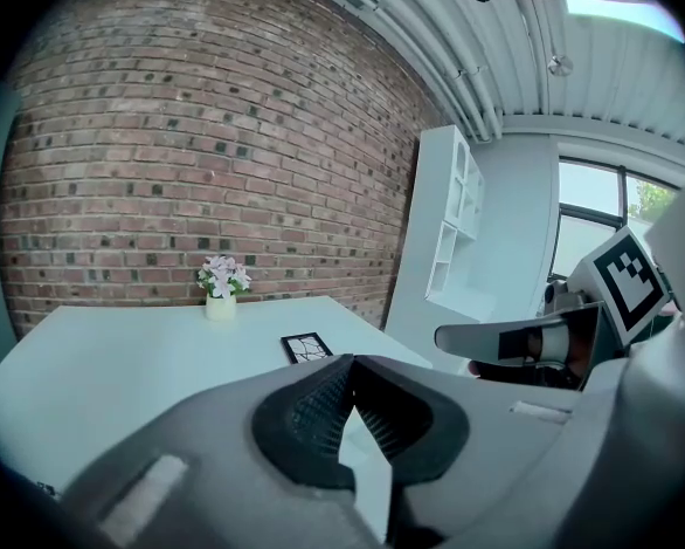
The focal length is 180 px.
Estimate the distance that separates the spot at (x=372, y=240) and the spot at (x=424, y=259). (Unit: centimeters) 36 centimeters
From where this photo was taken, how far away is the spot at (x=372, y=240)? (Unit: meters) 1.05 meters
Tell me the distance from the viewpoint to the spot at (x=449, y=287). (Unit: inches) 59 inches
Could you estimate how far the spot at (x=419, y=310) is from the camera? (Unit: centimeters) 107 centimeters
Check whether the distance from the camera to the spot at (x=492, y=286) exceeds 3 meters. no
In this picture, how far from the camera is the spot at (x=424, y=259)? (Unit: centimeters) 104 centimeters
